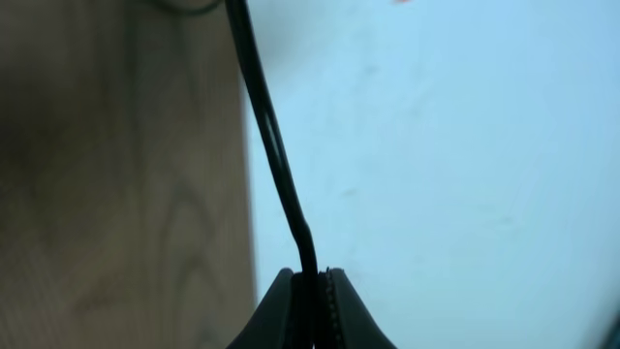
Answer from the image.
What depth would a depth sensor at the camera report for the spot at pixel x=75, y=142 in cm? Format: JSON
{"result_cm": 22.2}
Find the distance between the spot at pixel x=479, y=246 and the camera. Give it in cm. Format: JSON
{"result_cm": 27.4}
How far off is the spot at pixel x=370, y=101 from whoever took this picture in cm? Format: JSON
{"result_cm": 27.7}
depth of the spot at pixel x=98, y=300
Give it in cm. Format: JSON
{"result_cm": 26.3}
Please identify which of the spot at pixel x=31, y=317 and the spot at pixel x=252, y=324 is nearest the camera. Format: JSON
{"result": "spot at pixel x=252, y=324"}
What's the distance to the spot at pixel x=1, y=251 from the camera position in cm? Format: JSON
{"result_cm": 20.0}
